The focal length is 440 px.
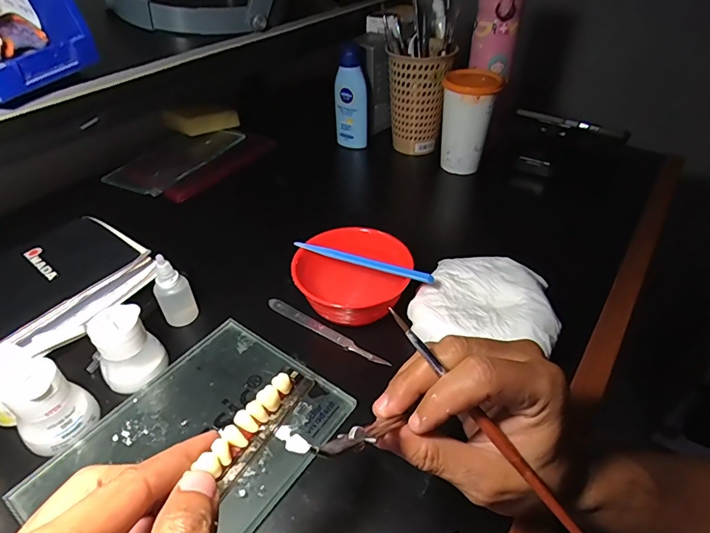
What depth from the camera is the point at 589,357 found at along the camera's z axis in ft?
1.22

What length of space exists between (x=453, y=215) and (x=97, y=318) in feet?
1.68

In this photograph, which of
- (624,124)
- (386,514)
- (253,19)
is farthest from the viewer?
(624,124)

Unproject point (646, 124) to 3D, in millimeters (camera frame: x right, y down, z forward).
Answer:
(540, -262, 809)

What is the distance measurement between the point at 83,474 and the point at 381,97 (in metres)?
0.65

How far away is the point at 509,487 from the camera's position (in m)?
0.22

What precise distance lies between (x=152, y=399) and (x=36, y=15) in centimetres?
35.9

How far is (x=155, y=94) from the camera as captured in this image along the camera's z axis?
70.4 centimetres

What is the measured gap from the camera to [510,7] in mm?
551

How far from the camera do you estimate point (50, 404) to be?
305 millimetres

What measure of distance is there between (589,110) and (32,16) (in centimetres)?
90.6

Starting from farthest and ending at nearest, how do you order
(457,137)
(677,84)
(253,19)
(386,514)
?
(677,84)
(457,137)
(253,19)
(386,514)

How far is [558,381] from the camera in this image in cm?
22.3

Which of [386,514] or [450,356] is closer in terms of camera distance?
[450,356]

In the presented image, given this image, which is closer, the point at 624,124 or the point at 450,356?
the point at 450,356

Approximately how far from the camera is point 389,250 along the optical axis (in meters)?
0.43

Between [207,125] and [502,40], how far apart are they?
1.535 feet

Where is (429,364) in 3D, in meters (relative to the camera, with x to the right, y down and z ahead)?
(0.039, 0.052, 0.229)

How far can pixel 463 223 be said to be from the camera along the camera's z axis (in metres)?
0.69

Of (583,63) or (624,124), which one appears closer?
(583,63)

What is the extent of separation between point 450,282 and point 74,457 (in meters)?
0.33

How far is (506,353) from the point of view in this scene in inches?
9.43

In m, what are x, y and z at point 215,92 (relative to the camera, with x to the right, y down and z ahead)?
(-0.231, -0.287, 0.722)
